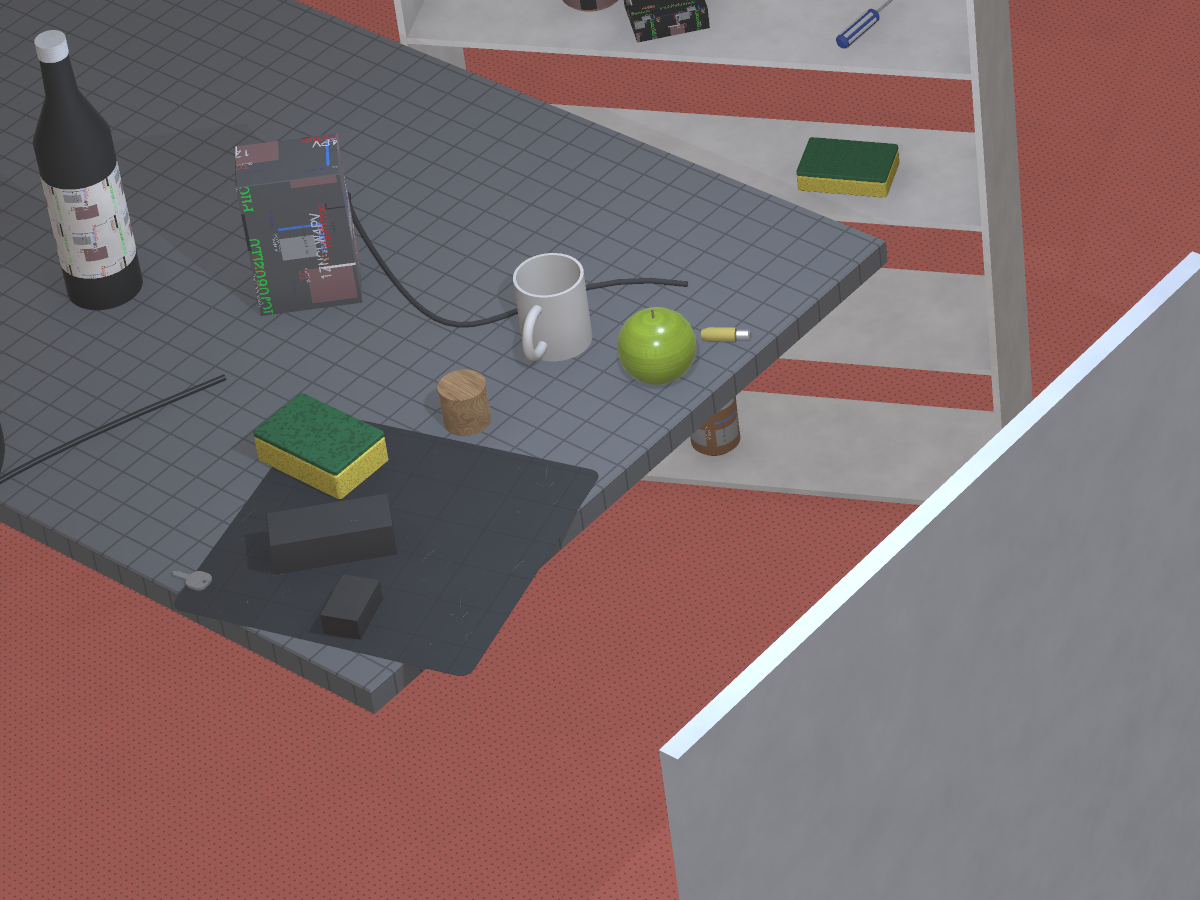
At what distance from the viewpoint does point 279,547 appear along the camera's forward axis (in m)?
4.24

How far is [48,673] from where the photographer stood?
558.3 centimetres

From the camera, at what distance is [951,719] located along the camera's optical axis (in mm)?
4193

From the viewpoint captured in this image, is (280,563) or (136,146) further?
(136,146)

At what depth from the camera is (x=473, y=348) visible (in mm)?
4484

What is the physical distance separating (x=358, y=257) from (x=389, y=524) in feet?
1.43

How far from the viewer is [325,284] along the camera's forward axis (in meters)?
4.54

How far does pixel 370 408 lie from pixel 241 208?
0.23 metres

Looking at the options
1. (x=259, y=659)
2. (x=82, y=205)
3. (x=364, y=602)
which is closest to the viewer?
(x=364, y=602)

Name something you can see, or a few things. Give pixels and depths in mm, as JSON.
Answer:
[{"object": "cylinder", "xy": [464, 402], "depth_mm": 4359}, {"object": "bottle", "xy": [83, 187], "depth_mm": 4496}]

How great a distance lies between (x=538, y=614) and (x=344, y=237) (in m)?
1.15

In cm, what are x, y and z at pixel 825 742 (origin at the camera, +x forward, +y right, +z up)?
(402.6, 19.5, -25.3)

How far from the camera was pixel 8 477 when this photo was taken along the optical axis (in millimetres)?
4404

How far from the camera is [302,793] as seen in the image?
5.38 meters

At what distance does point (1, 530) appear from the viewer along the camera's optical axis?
579.4 cm

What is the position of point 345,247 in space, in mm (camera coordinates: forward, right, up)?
(4511, -247, 196)

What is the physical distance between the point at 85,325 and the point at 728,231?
0.64 meters

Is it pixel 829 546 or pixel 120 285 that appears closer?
pixel 120 285
